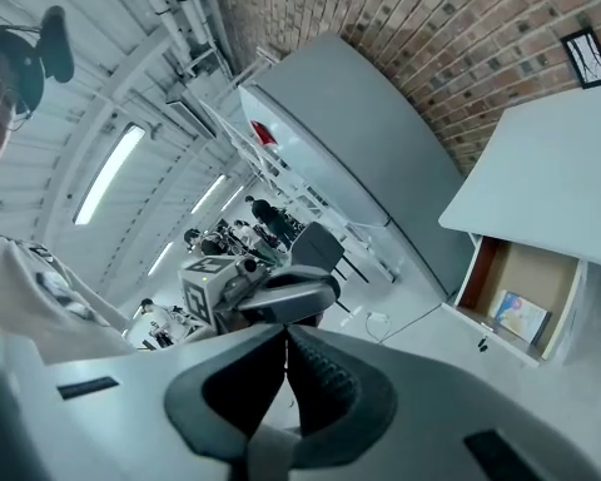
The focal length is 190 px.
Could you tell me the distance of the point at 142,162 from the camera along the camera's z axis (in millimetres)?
2078

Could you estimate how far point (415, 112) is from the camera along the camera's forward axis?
29.16 inches

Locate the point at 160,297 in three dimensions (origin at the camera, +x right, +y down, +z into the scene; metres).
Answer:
(-3.217, 1.354, 3.691)

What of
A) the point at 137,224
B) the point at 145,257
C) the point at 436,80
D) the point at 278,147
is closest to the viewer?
the point at 436,80

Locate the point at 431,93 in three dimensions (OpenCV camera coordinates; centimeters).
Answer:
(62.1, -67.6, 64.8)

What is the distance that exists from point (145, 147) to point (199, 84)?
1193mm

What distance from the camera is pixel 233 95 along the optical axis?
1122mm

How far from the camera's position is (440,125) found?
76.1 cm

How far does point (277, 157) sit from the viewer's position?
1202 mm

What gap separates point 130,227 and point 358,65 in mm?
4161

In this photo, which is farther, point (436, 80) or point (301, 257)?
point (301, 257)

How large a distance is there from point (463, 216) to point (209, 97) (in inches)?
102.91

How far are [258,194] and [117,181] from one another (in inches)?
106.71

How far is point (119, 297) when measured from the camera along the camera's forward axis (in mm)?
3288

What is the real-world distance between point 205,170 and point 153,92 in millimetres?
2354

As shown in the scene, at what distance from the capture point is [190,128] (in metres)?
2.416

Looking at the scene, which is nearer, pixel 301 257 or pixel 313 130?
pixel 313 130

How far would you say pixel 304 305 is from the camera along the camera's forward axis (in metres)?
0.176

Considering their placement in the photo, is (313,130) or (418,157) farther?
(418,157)

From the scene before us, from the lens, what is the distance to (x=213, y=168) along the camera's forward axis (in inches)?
144.70

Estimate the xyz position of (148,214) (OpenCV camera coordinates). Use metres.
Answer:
(-2.818, -0.460, 2.907)

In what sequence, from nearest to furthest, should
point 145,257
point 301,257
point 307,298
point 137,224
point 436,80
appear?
point 307,298, point 436,80, point 301,257, point 137,224, point 145,257

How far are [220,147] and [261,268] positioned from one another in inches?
164.42
